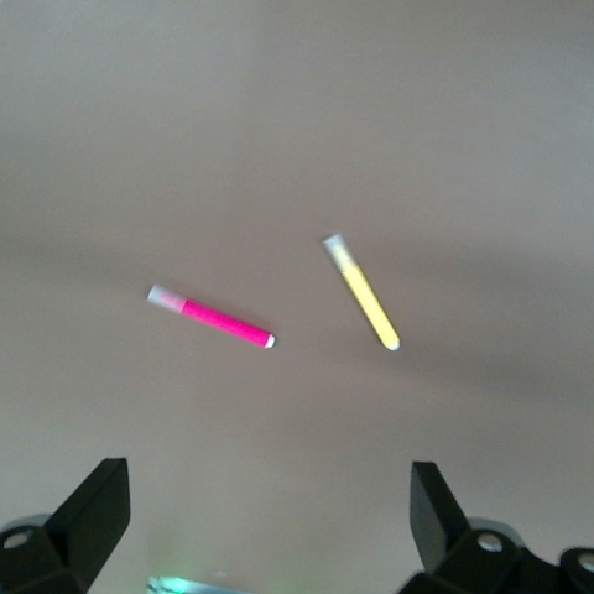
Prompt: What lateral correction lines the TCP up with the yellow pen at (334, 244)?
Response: Best guess: 4.1 centimetres right.

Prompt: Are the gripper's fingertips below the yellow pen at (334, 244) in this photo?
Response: Yes.

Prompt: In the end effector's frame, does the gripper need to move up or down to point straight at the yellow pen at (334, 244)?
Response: Move the gripper up.

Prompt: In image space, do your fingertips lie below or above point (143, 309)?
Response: In the picture, the fingertips are below point (143, 309).

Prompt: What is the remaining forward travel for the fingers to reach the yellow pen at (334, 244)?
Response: About 30.5 centimetres, forward only.

